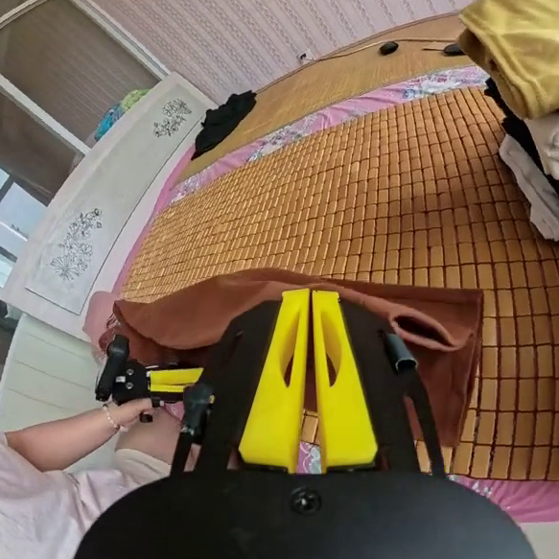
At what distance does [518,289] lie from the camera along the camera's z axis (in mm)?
295

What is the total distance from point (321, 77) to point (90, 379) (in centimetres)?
227.8

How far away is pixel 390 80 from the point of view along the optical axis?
798 mm

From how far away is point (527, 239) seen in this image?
312mm

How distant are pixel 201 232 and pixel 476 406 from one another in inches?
38.53

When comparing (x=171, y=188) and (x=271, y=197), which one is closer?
(x=271, y=197)

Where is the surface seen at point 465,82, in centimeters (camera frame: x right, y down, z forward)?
(54.8, -60.8, 56.2)

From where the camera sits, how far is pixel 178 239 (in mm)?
1117

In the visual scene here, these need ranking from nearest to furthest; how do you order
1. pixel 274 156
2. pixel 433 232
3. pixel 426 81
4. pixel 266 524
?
pixel 266 524 < pixel 433 232 < pixel 426 81 < pixel 274 156

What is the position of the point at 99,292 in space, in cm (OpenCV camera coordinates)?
(-95.1, 6.4, 124.6)

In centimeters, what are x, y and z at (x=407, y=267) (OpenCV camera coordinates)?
(22.0, -2.1, 42.8)

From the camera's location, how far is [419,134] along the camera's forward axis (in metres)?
0.573

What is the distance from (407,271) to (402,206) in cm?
16.1

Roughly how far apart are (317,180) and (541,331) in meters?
0.635

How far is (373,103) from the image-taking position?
30.52 inches

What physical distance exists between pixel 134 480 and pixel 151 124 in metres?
2.094

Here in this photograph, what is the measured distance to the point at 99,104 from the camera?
1.621 meters

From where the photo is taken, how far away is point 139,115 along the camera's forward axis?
63.92 inches

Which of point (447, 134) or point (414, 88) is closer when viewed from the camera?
point (447, 134)

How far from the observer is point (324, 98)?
1021mm

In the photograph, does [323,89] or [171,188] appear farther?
[171,188]

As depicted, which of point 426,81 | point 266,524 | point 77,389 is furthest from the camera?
point 77,389

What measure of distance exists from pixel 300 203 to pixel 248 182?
1.199 feet
